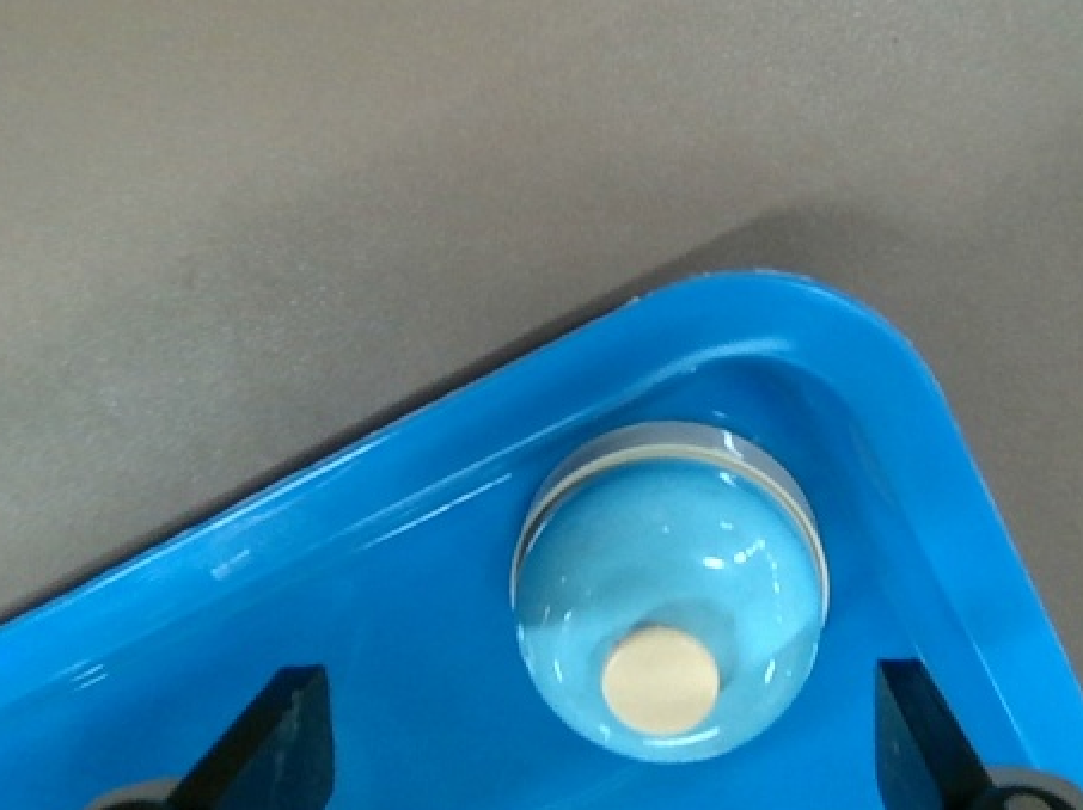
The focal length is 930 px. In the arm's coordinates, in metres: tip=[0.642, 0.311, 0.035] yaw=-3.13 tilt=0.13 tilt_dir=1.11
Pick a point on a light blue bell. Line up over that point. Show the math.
Light blue bell: at (670, 586)
Spot straight below the gripper: (602, 679)
Gap right in the picture ≈ 0.012 m
Gap up in the picture ≈ 0.017 m
Picture right, in the arm's axes = (cos(yaw), sin(yaw)) = (cos(-3.13), sin(-3.13)) = (-1.000, -0.012)
Picture up, in the arm's axes = (-sin(yaw), cos(yaw)) = (0.012, -1.000)
Move = gap right × picture right + gap up × picture up = 0.012 × (-1.000, -0.012) + 0.017 × (0.012, -1.000) = (-0.012, -0.017) m
New position = tip + move = (0.642, 0.311) + (-0.012, -0.017) = (0.630, 0.294) m
Distance to move = √((-0.012)² + (-0.017)²) = 0.021 m
Lined up to begin with (within 0.02 m)? 0.021 ≥ 0.02, so no
